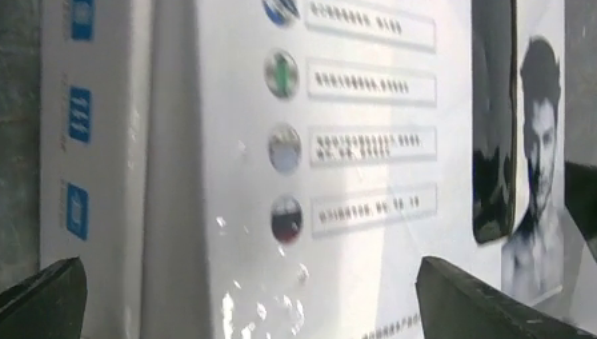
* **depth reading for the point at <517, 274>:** 28.5 centimeters.
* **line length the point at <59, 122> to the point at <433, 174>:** 13.6 centimeters.
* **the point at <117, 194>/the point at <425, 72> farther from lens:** The point at <425, 72>.
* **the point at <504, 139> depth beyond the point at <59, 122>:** 8.8 centimeters.
